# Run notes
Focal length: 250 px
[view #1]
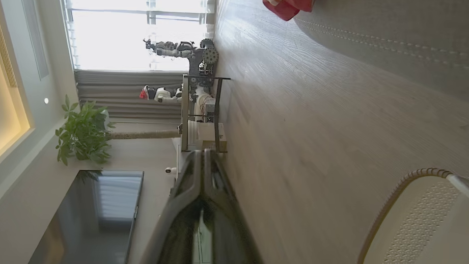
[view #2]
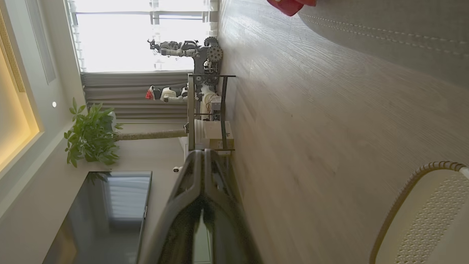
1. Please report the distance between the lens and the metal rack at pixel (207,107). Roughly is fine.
3.3 metres
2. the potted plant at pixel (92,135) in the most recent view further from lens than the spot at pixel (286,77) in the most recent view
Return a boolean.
true
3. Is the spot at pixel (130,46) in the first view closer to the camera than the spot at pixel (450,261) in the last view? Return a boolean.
false
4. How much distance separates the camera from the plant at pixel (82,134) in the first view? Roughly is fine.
3.5 metres
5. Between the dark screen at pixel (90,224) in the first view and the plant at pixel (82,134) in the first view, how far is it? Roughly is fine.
1.6 metres
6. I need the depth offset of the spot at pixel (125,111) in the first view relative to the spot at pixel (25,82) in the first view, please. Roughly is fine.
0.9 metres
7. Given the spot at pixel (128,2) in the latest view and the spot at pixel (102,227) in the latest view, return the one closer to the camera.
the spot at pixel (102,227) in the latest view
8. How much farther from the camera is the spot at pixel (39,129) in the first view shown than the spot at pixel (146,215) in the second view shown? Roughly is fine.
1.0 metres
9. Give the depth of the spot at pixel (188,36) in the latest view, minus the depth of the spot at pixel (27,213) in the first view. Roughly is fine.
1.3 metres
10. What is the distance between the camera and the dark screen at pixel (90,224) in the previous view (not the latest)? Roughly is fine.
2.4 metres
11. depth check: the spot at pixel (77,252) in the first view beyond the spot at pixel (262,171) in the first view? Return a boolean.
true
